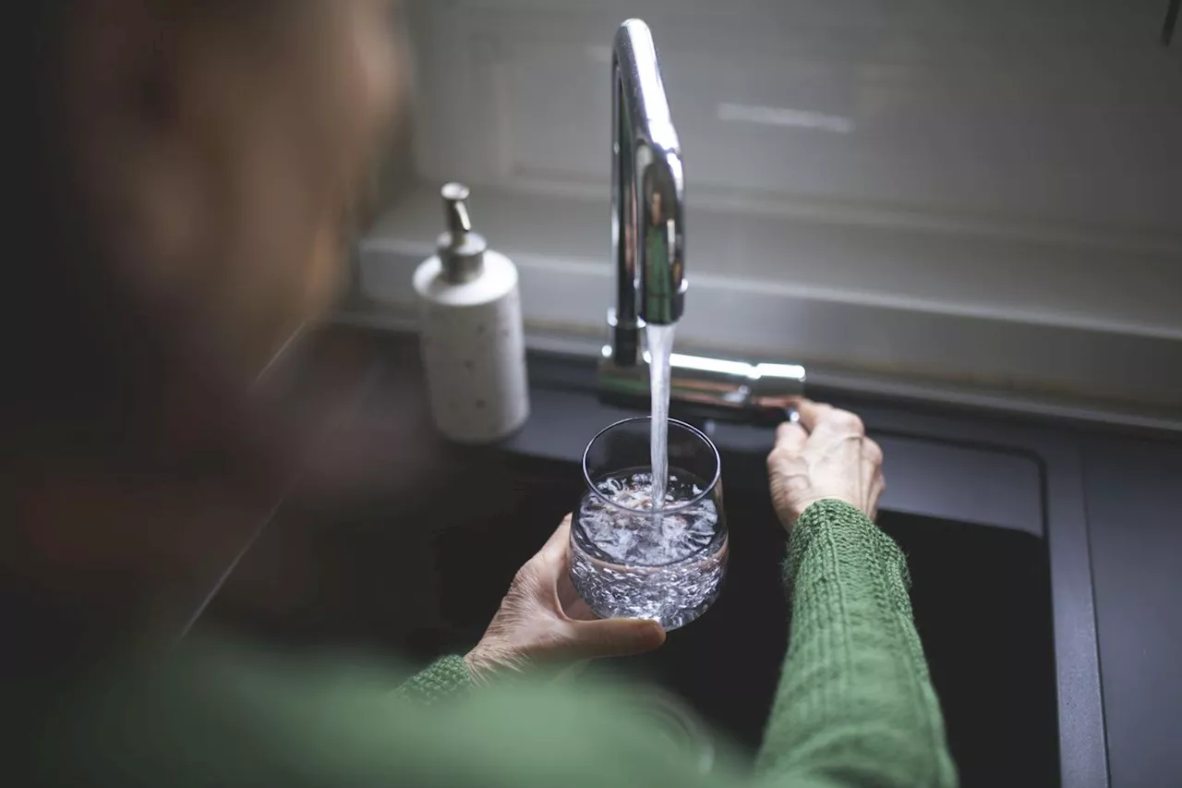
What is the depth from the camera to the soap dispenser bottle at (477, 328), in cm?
88.7
